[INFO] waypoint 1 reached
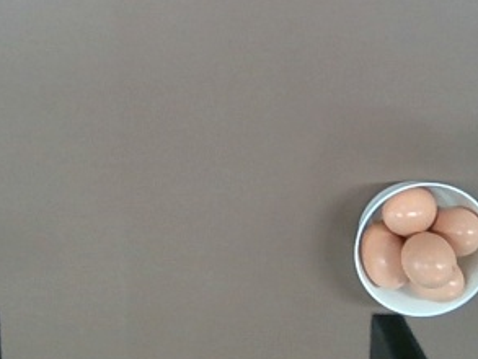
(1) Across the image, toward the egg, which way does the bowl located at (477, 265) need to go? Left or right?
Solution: Left.
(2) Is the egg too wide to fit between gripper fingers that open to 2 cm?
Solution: Yep.
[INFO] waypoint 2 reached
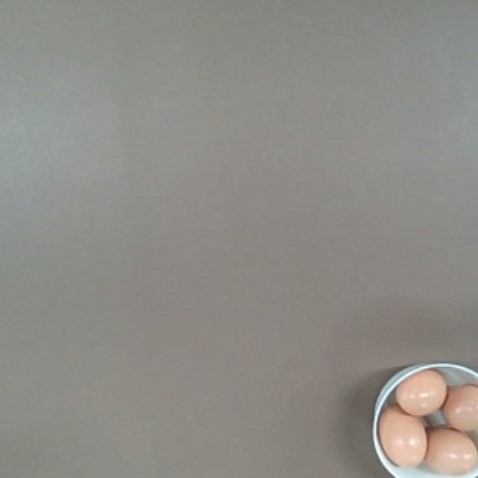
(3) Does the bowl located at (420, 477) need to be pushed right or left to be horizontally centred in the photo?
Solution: Left.
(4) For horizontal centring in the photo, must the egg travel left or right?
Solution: Left.
